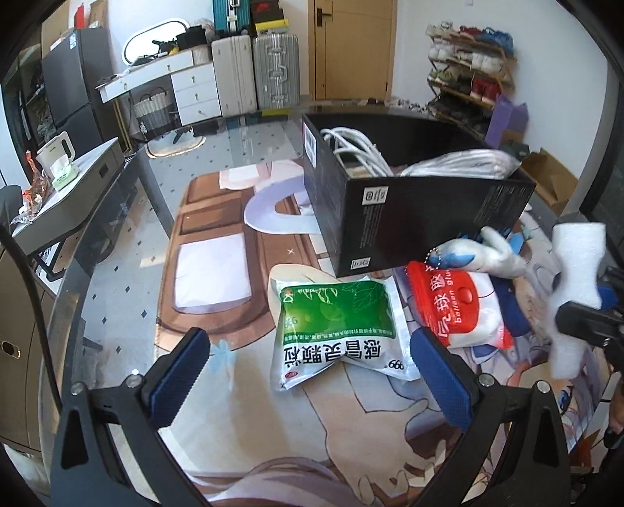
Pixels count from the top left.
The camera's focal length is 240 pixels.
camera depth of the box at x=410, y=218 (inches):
5.0
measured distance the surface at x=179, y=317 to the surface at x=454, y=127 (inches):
12.2
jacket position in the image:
jacket not found
